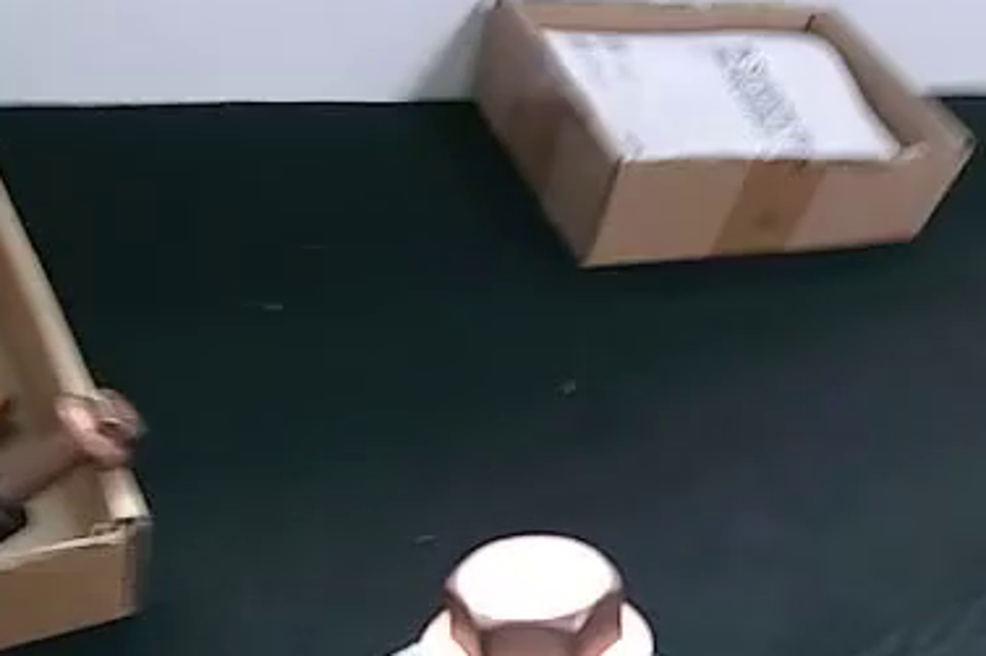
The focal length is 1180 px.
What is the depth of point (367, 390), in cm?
37.2
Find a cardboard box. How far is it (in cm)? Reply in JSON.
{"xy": [615, 207], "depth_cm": 42.8}
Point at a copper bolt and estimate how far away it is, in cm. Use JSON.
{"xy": [98, 429], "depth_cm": 26.8}
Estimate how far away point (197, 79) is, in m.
0.432
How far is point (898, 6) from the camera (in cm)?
59.1
